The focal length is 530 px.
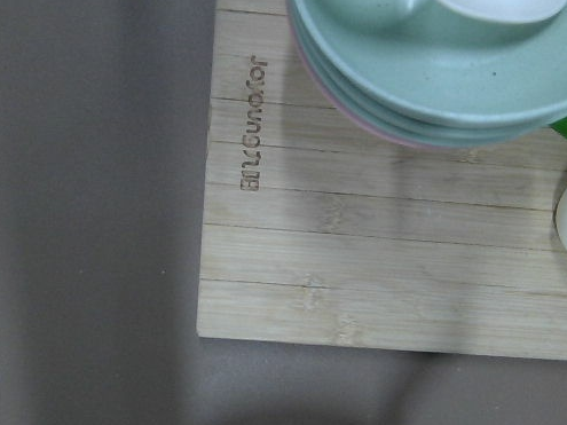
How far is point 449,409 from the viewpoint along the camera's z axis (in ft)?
1.053

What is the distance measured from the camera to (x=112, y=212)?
0.306 metres

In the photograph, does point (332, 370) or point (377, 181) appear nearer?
point (377, 181)

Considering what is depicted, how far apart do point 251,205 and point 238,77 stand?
0.069 m

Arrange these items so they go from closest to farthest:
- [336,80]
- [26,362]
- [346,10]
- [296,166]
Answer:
[336,80]
[346,10]
[296,166]
[26,362]

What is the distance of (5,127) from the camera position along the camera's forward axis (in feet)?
0.986

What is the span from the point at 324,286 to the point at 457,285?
0.076 metres

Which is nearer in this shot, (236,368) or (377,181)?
(377,181)

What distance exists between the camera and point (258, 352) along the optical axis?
12.38 inches

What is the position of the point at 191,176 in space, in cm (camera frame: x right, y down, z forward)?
(-5.3, -2.0, 30.5)

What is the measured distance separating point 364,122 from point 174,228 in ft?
0.462

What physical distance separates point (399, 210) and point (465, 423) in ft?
0.469

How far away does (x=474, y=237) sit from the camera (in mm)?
296

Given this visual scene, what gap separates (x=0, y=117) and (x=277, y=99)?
0.513 ft

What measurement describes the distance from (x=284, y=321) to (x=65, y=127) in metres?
0.165

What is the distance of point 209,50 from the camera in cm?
30.0

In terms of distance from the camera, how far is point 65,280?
308mm

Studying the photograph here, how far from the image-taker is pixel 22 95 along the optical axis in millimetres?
299

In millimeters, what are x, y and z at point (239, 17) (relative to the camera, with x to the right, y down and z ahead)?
(-23, -102, 283)

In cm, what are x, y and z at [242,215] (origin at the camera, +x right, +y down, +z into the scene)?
(-2.3, 0.2, 29.1)

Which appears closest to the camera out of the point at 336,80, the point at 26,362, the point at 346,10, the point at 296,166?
the point at 336,80

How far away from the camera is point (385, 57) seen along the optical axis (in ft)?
0.736

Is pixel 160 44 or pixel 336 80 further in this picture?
pixel 160 44
